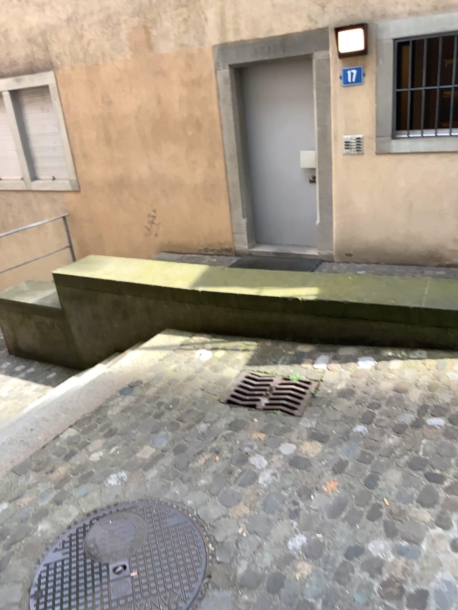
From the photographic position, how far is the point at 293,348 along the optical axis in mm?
3516

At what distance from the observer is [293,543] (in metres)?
2.00

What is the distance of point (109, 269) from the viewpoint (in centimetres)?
434

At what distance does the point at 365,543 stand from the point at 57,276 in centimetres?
347

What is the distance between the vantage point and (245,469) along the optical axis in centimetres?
244

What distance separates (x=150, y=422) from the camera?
2.89 meters

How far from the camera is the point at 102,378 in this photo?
3.39 meters

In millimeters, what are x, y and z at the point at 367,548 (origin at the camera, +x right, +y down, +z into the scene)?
(529, 948, 1935)

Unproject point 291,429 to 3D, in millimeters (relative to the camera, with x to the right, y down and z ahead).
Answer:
(334, 691, 2699)

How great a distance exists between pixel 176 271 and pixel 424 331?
195 cm

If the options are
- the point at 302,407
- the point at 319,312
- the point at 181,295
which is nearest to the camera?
the point at 302,407

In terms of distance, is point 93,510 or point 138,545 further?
point 93,510

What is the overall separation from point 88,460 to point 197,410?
66cm

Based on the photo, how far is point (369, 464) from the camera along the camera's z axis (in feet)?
7.73

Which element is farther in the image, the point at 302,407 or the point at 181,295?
the point at 181,295

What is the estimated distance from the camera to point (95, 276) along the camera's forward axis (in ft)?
13.9

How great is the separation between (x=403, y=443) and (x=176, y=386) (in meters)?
1.42

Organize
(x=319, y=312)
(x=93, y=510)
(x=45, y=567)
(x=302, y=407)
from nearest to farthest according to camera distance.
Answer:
(x=45, y=567)
(x=93, y=510)
(x=302, y=407)
(x=319, y=312)

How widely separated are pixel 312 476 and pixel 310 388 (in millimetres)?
767

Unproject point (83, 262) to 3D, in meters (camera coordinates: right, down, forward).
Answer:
(-1.31, -0.33, 4.61)

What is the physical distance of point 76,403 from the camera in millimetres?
3123

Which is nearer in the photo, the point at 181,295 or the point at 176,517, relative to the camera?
the point at 176,517

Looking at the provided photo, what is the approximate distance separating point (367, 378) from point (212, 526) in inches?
53.2
